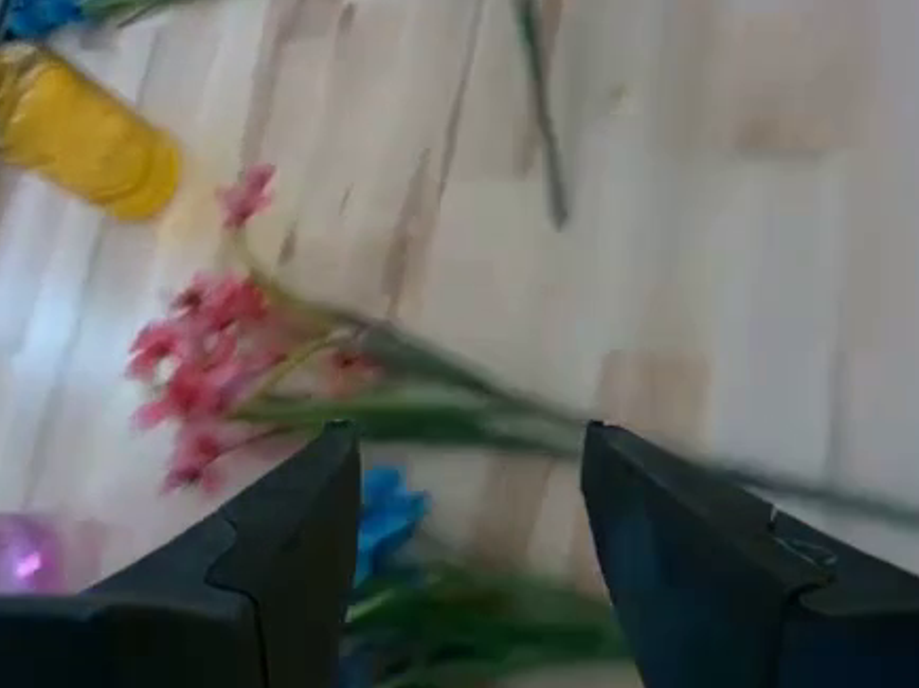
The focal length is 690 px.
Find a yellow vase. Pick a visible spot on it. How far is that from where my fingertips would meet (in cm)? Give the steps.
Where the fingertips would meet: at (476, 452), depth: about 11.0 cm
Yellow vase: at (47, 117), depth: about 34.8 cm
Forward = object depth - fingertip depth = 34.8 - 11.0 = 23.8 cm
Right of the fingertips: about -19.7 cm
Down from the fingertips: about -12.9 cm
Straight-line distance = sqrt(forward^2 + right^2 + down^2) = sqrt(23.8^2 + (-19.7)^2 + (-12.9)^2) = 33.5 cm
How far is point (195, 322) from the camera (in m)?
0.32
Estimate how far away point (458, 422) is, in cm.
30.4
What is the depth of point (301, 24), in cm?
41.3
